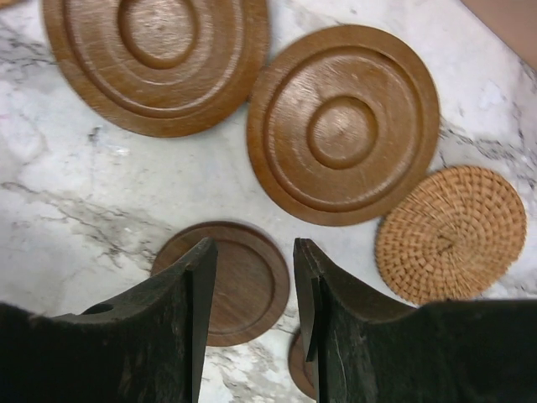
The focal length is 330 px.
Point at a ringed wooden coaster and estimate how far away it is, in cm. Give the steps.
Pixel: (164, 67)
Edges: (60, 68), (259, 68)
Size in the image = 259 - 60 = 199 px
Actual size ≈ 10.0 cm
Depth = focal length × actual size / size in the image = 330 × 10.0 / 199 = 16.6 cm
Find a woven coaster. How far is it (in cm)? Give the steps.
Pixel: (454, 237)
Edges: (396, 293), (509, 183)
Size in the image = √((509 - 396)² + (293 - 183)²) = 158 px
Actual size ≈ 9.8 cm
Depth = focal length × actual size / size in the image = 330 × 9.8 / 158 = 20.5 cm
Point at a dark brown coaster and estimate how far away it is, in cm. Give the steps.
Pixel: (344, 115)
Edges: (343, 26), (343, 224)
Size in the image = 224 - 26 = 198 px
Actual size ≈ 10.7 cm
Depth = focal length × actual size / size in the image = 330 × 10.7 / 198 = 17.8 cm
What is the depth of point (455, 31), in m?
0.180
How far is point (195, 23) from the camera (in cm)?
16.4
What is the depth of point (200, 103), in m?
0.173
